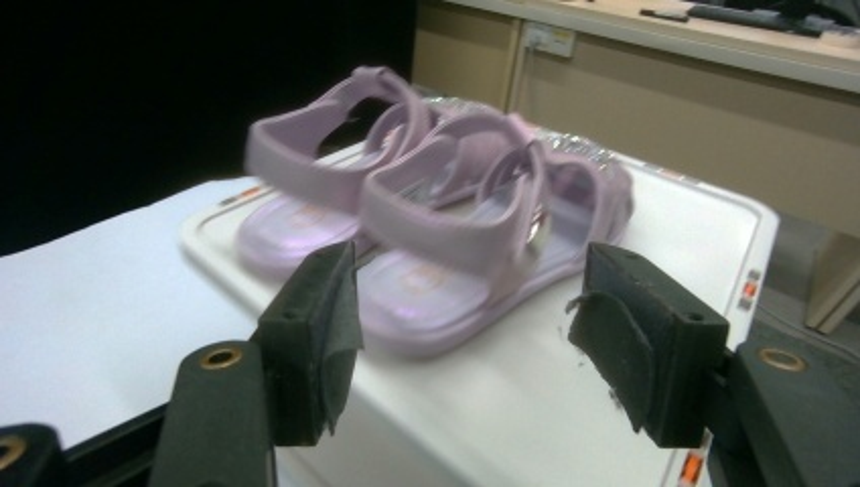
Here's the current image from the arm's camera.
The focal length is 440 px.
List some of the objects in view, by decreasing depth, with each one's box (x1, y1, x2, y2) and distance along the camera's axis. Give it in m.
white power outlet: [523, 20, 576, 57], 1.429 m
purple sandal: [235, 67, 434, 278], 0.187 m
purple sandal: [357, 114, 633, 355], 0.177 m
white plastic box: [183, 156, 779, 487], 0.153 m

